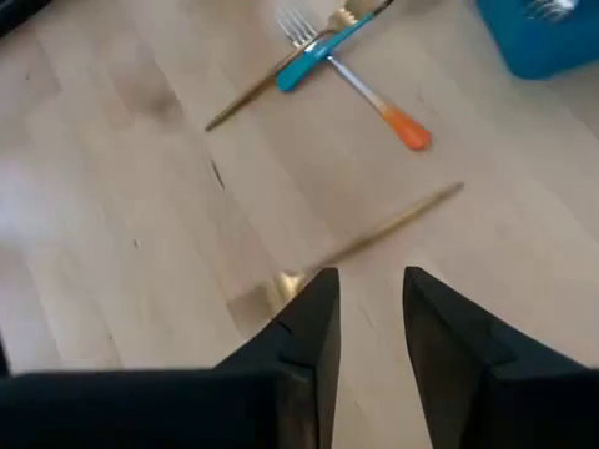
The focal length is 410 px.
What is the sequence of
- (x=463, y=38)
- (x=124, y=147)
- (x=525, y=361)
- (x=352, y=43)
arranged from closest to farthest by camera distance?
(x=525, y=361)
(x=463, y=38)
(x=352, y=43)
(x=124, y=147)

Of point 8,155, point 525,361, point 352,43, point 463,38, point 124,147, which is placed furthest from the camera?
point 8,155

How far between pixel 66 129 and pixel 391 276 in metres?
0.333

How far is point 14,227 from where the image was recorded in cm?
39.3

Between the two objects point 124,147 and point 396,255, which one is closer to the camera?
point 396,255

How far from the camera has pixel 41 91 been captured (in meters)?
0.424

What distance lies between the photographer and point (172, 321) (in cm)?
32.2

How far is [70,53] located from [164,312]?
0.943 feet

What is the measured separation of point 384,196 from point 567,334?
148 millimetres

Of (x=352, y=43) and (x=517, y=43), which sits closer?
(x=517, y=43)

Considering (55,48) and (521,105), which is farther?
(55,48)

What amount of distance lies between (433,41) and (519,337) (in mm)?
302

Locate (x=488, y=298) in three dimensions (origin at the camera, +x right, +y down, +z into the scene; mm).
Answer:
(124, 49, 258)

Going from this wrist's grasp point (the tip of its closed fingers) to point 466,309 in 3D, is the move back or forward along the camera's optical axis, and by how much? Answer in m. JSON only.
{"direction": "back", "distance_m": 0.029}

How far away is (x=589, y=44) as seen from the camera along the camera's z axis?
0.249 m

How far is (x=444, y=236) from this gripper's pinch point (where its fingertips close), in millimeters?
187

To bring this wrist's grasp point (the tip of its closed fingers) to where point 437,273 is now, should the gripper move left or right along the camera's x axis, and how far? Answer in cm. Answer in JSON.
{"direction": "right", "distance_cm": 7.5}

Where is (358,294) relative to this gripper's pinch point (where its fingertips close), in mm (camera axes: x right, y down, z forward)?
(22, 31, 176)

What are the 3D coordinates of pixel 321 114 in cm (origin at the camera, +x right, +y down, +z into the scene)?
(1.8, -8.8, 32.5)

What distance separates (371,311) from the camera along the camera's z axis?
279 mm

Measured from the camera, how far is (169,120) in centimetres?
36.8

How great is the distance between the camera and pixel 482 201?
0.274 m

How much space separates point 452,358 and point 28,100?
48.6 cm

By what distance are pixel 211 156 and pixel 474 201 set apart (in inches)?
8.31

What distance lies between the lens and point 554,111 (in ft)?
0.895

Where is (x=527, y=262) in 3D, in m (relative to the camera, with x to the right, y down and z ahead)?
(0.150, 0.025, 0.256)

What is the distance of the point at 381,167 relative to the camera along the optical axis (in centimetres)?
30.1
